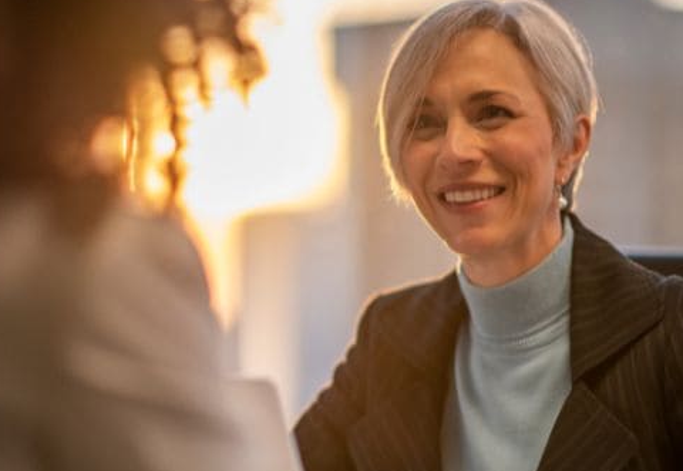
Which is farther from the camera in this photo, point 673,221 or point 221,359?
point 673,221

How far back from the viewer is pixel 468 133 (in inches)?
63.7

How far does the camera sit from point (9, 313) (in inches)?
27.5

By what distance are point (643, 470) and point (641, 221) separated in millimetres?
1969

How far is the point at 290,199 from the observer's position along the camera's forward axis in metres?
3.74

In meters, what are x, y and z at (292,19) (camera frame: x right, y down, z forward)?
(-0.12, -0.53, 3.10)

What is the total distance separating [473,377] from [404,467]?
0.50ft

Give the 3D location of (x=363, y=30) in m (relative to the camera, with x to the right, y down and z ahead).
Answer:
(0.06, -0.55, 3.41)

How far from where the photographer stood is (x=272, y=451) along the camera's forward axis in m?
0.78

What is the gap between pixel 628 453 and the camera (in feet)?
4.72

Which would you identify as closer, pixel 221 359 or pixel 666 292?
pixel 221 359

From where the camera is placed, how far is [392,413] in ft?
5.36

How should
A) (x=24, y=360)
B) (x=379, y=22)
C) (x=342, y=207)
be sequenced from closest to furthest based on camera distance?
(x=24, y=360), (x=379, y=22), (x=342, y=207)

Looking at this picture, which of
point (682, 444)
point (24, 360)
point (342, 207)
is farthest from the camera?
point (342, 207)

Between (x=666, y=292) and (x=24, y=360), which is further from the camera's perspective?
(x=666, y=292)

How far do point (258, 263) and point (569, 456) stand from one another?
2.73m

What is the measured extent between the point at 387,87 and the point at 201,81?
87 cm

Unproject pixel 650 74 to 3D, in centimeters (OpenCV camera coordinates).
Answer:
(81, -42, 335)

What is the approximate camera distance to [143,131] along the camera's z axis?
2.55 feet

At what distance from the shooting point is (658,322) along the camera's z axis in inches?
59.0

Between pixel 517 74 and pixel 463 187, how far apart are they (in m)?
0.16

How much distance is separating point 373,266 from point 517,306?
210cm

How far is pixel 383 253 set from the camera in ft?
11.8
